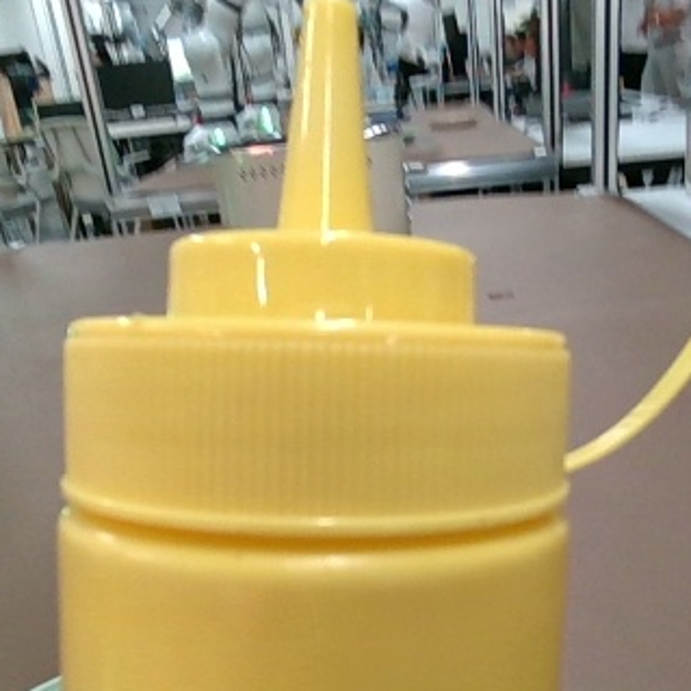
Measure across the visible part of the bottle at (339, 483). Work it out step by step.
Physical size: about 5.1 cm
Endpoints: (66, 480), (567, 486)
Size in pixels = sqrt((567 - 66)^2 + (486 - 480)^2) = 501 px
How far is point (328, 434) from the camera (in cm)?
7.3
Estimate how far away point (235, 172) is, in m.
1.055
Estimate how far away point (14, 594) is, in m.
0.491
